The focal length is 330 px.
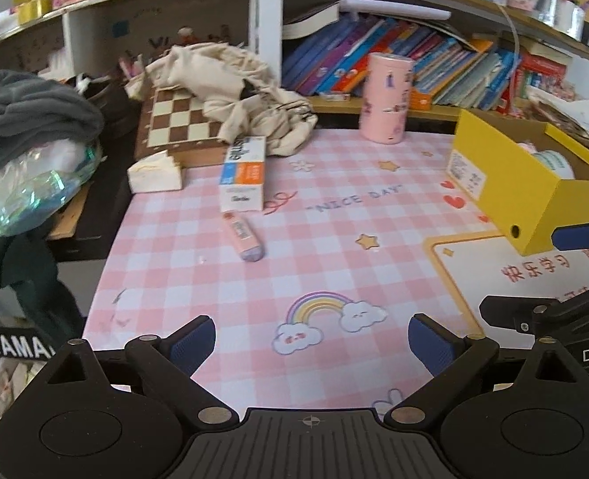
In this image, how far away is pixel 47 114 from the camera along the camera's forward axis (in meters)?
0.308

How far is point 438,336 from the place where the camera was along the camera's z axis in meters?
0.106

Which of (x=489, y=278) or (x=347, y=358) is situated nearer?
(x=347, y=358)

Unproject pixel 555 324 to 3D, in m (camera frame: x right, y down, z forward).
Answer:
(0.116, 0.038, 0.110)

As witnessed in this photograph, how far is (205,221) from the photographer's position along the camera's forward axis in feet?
1.294

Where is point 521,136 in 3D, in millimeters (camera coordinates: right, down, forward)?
(415, -191, 481)

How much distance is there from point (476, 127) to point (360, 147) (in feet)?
0.705

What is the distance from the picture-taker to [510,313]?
5.72 inches

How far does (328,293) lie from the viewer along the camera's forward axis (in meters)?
0.312

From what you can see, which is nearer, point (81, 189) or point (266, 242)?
point (266, 242)

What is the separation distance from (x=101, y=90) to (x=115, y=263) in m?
0.313

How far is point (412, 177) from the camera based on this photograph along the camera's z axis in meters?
0.495

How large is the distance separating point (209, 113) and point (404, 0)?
52.5 cm

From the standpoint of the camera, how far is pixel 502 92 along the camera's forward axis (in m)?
0.695

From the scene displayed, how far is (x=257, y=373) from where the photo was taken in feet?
0.810

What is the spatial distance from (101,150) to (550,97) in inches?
42.39

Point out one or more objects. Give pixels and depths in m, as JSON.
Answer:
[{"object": "pink checked desk mat", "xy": [312, 252], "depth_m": 0.356}, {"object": "wooden chessboard", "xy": [180, 124], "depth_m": 0.471}, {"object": "tall pink cylindrical tin", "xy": [386, 97], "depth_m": 0.529}, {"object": "open yellow cardboard box", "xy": [529, 186], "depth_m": 0.328}, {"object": "small pink eraser-like stick", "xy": [244, 235], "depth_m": 0.349}, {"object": "pale tissue-like block", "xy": [155, 173], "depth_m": 0.427}]

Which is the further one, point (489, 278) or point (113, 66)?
point (113, 66)
